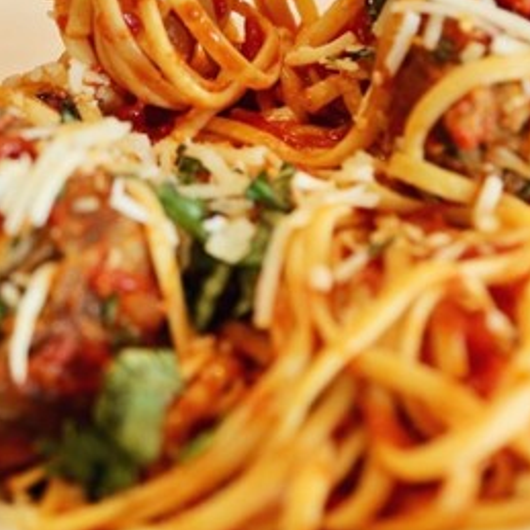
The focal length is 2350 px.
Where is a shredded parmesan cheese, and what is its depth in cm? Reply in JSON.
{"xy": [29, 320], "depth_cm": 37.1}
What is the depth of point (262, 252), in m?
0.395
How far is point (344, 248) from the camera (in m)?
0.397
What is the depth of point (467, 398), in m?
0.368
